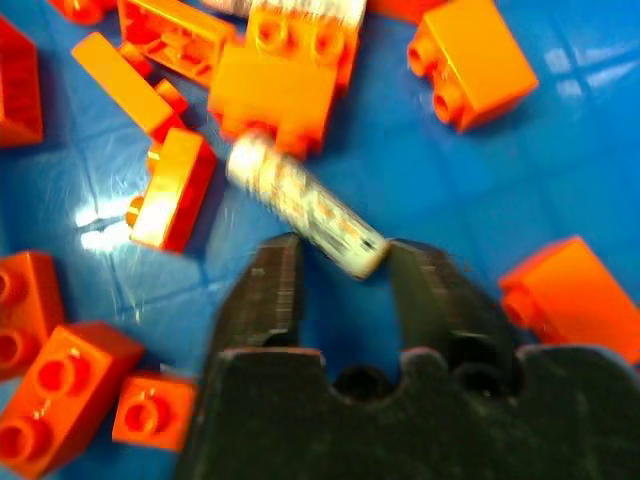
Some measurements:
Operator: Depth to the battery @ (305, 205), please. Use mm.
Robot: 105 mm
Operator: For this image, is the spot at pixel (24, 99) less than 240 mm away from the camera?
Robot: yep
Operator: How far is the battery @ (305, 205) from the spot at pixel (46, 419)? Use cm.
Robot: 7.6 cm
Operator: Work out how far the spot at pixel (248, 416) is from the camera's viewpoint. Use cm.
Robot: 5.1 cm
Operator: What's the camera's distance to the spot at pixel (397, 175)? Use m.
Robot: 0.109 m
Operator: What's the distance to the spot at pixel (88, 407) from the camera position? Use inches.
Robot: 3.4 in
